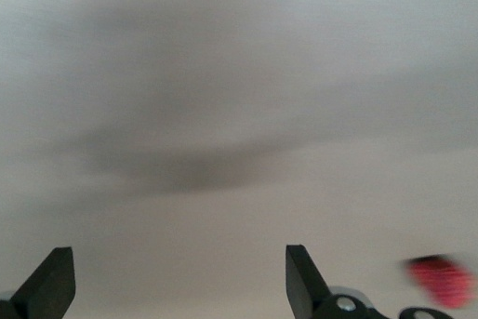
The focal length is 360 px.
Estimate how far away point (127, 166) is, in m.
0.262
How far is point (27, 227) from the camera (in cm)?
29.4
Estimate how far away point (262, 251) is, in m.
0.277
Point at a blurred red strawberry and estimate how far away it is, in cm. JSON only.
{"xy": [441, 281], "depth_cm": 24.8}
